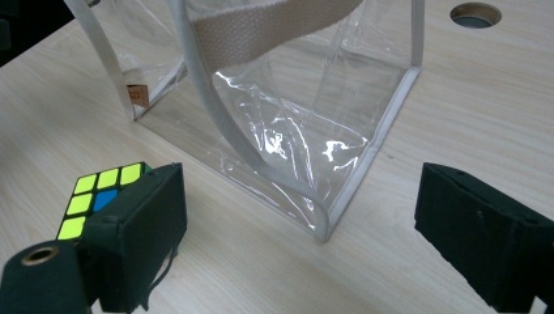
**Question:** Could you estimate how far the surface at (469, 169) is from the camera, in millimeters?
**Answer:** 222 millimeters, roughly.

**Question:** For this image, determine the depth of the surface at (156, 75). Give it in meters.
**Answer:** It's 0.354 meters away.

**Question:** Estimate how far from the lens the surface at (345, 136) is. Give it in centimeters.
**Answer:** About 25.7 centimeters.

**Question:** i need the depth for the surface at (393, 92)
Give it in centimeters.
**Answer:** Approximately 27.6 centimeters.

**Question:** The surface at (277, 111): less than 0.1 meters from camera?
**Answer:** nope

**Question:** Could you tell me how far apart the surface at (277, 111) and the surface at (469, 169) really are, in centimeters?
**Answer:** I'd say 17.3 centimeters.

